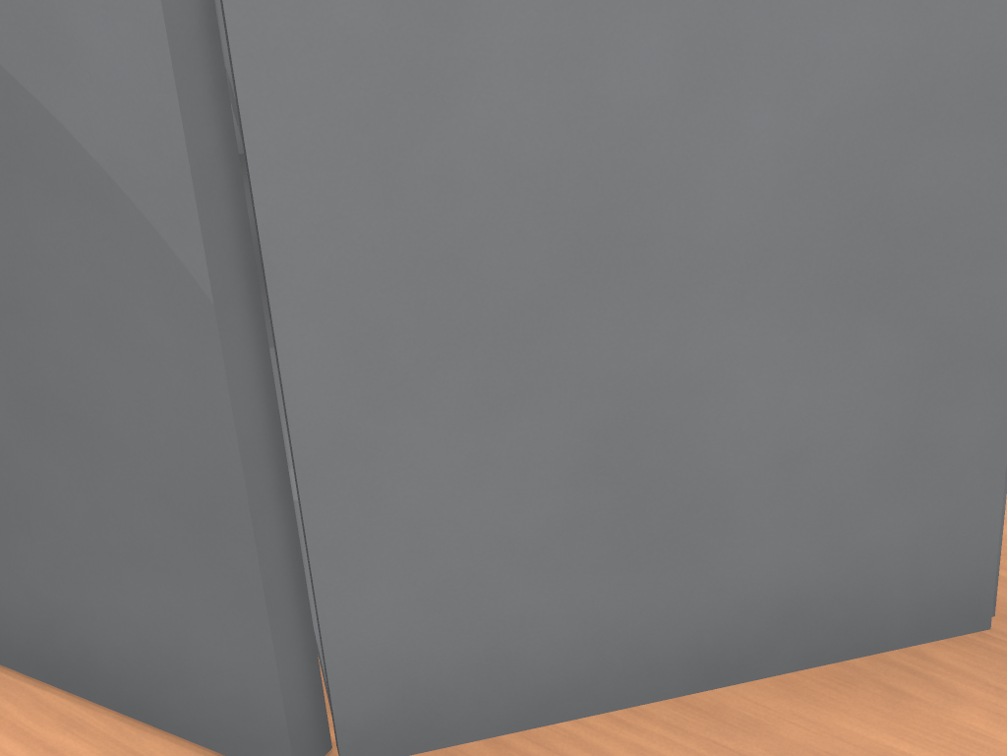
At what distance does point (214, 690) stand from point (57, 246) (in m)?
0.11

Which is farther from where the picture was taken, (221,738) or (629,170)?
(221,738)

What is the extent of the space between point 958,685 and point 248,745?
0.17 metres

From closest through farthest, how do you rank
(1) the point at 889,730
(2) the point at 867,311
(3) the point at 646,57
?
1. (3) the point at 646,57
2. (2) the point at 867,311
3. (1) the point at 889,730

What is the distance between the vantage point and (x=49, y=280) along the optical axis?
1.154ft

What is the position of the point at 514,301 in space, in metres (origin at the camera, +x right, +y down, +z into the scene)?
(0.002, -0.016, 0.349)

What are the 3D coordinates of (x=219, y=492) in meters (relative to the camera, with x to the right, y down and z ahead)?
(-0.061, 0.024, 0.355)

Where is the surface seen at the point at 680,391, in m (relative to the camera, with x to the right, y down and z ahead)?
(0.039, 0.003, 0.370)

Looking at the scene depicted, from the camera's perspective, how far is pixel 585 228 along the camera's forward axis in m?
0.34

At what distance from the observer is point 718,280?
359mm

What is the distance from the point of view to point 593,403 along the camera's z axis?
0.37 meters

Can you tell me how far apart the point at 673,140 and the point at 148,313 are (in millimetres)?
113

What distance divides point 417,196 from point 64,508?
0.399 ft

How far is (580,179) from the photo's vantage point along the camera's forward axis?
0.34 m

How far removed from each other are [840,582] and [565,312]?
0.356ft

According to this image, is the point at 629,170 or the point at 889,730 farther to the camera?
the point at 889,730

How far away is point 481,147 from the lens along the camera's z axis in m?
0.33

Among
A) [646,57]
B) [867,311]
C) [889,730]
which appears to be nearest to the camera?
[646,57]

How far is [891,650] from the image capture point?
16.63 inches

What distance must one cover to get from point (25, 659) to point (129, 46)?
189 millimetres

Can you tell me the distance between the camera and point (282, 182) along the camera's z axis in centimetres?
32.5

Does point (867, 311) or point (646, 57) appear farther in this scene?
point (867, 311)

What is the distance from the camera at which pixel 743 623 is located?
16.00 inches
